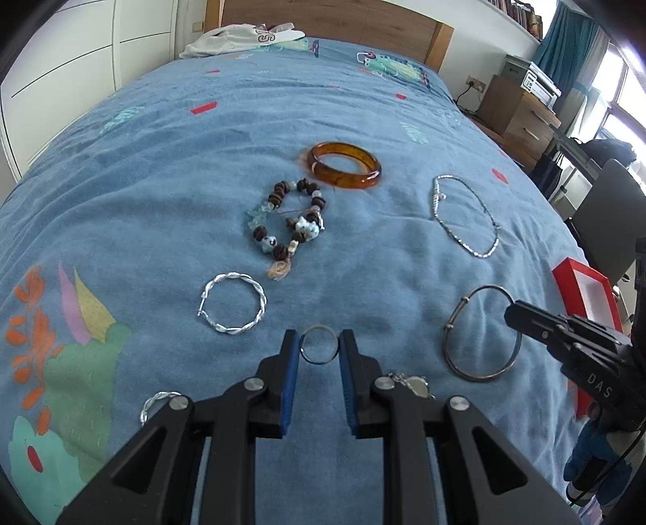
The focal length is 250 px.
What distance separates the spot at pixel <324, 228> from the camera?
~18.6 cm.
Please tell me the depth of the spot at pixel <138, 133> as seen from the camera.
~22.5 cm.
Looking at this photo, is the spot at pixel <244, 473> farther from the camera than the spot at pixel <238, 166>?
Nope.
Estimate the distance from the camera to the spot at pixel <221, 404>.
~6.6 cm.
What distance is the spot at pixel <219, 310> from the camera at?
~13.8 cm.
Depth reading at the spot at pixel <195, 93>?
~32.9 cm.
